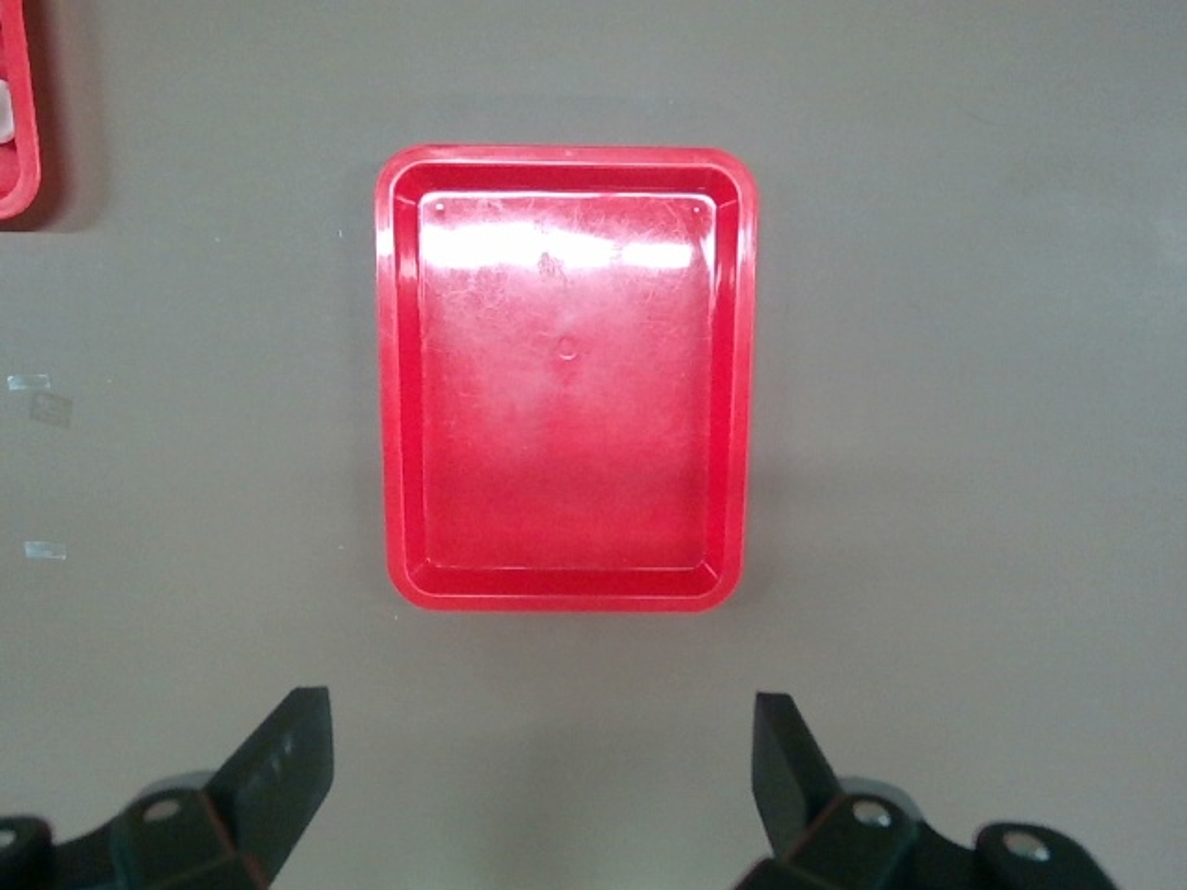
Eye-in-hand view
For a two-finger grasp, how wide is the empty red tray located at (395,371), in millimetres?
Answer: 265 millimetres or so.
